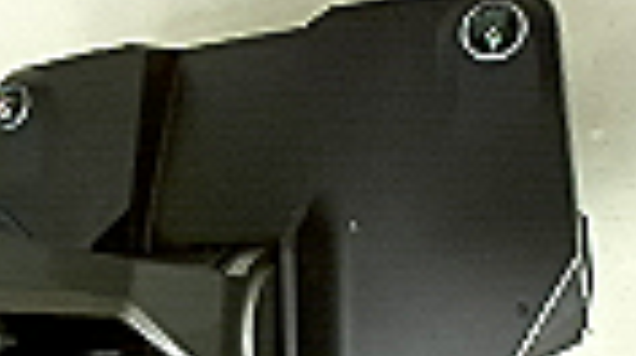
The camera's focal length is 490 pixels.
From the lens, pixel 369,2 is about 459 mm away.
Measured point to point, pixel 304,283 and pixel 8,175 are 399 mm apart.
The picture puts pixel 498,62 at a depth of 407 mm.
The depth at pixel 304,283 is 399 mm.
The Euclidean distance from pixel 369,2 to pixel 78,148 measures 350 mm.
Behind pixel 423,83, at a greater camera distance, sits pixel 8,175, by 164 mm.
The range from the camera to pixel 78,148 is 562 mm.
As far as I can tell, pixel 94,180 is 542 mm from the camera.
